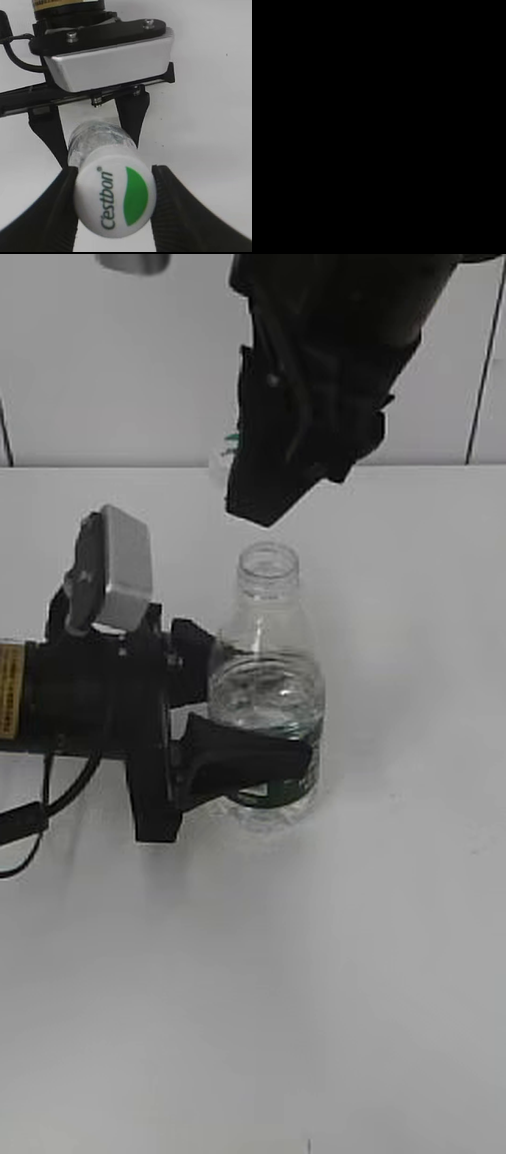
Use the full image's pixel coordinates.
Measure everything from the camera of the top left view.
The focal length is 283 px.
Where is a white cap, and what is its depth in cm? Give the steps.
Location: (114, 199)
Edges: (114, 145), (114, 237)
Size in the image = 237 - 145 = 92 px
True size ≈ 3.2 cm
Distance from the camera = focal length · true size / size in the image = 283 · 3.2 / 92 = 9.8 cm
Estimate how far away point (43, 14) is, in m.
0.202
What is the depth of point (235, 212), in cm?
35.3
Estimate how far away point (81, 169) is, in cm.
10.1
